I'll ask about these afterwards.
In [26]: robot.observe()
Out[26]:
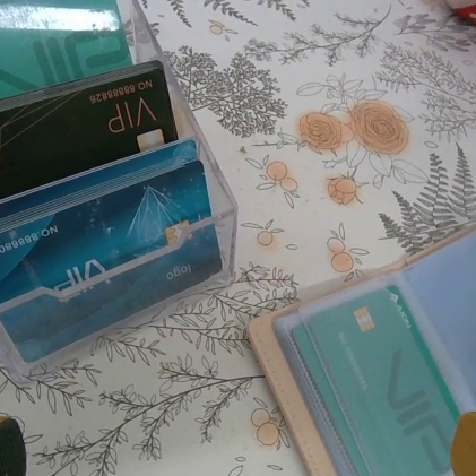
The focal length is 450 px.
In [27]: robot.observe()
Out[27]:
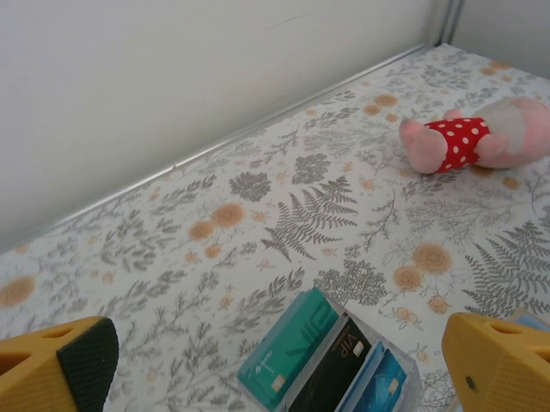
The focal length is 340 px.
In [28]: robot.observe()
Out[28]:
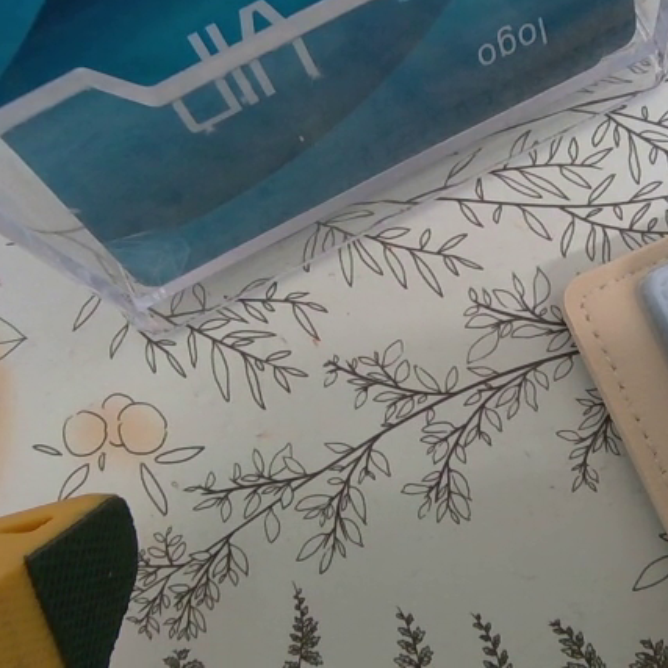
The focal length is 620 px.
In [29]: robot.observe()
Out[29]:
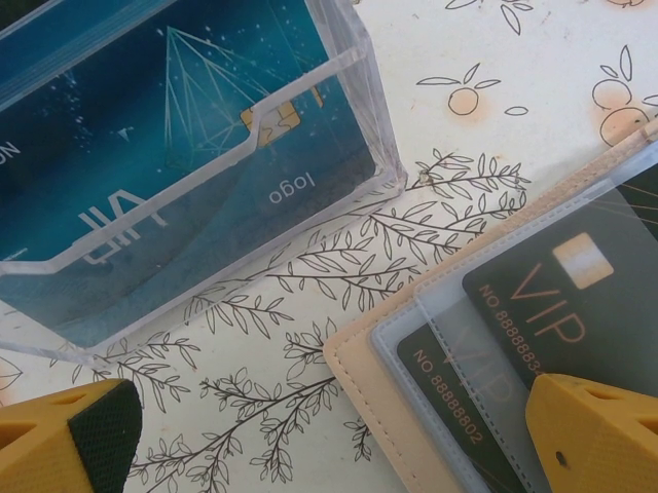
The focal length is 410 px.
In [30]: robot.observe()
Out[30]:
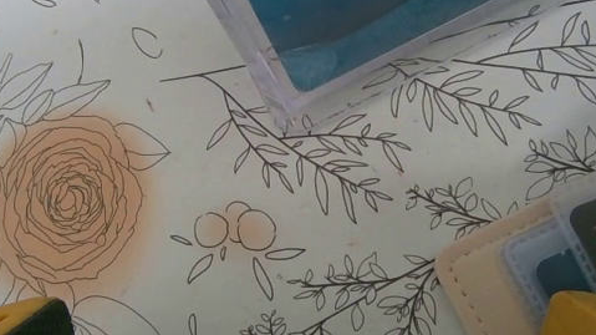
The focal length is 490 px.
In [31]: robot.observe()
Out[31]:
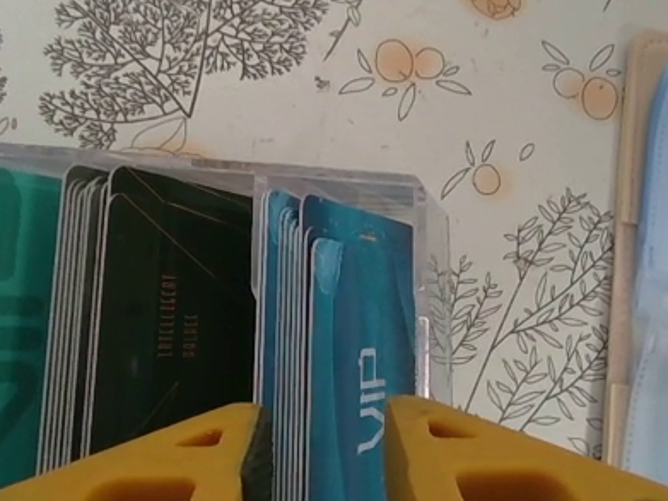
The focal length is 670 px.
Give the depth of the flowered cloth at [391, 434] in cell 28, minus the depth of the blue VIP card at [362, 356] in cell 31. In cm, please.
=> -2.9 centimetres
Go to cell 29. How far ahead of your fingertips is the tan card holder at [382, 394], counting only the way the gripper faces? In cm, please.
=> 1.0 centimetres
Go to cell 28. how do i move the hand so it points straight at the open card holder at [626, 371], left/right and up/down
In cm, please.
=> 3.4 centimetres right / 1.5 centimetres up
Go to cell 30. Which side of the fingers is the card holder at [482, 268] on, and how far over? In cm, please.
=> 3.7 centimetres right
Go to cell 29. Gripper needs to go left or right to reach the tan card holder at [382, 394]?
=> right
